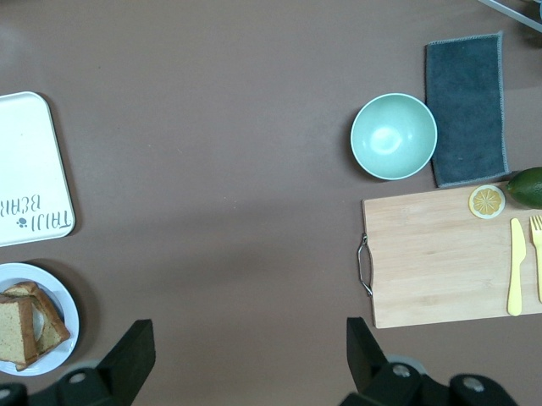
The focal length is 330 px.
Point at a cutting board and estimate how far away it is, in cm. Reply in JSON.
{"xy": [441, 260], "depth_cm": 56.8}
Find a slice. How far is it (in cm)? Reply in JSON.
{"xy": [18, 342], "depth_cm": 55.9}
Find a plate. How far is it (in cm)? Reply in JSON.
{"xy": [15, 272], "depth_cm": 59.6}
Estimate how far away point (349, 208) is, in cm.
57.8
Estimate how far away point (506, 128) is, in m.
0.550
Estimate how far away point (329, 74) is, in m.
0.553
